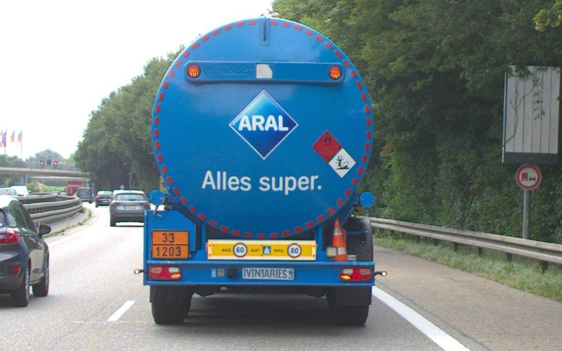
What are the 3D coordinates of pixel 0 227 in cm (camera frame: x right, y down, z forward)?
(-349, 64, 2304)

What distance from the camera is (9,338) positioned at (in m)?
18.9

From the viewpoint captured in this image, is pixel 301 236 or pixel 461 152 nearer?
pixel 301 236

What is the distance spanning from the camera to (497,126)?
2167 inches

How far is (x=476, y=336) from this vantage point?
65.4ft

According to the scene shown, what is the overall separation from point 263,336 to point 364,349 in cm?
166

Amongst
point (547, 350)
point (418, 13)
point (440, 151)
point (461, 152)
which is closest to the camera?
point (547, 350)

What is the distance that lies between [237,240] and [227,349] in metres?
2.02

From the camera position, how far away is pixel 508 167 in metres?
51.6

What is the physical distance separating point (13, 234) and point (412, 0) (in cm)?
2628

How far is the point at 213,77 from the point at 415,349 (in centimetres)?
345

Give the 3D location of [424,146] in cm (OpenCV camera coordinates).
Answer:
(554, -110, 7156)

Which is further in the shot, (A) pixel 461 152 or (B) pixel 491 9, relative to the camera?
(A) pixel 461 152

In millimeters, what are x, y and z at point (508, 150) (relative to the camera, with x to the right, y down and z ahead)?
(6543, -726, 52993)

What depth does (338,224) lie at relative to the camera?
62.8 feet

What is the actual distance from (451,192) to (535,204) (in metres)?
15.1

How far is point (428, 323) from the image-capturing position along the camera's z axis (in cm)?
2194

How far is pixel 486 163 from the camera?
56364 millimetres

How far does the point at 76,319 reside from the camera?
2183cm

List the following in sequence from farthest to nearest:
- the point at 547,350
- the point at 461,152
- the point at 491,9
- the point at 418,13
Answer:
the point at 461,152
the point at 418,13
the point at 491,9
the point at 547,350

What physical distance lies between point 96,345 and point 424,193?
53595 millimetres

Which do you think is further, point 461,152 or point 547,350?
point 461,152

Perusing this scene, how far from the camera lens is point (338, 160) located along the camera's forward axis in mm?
18955
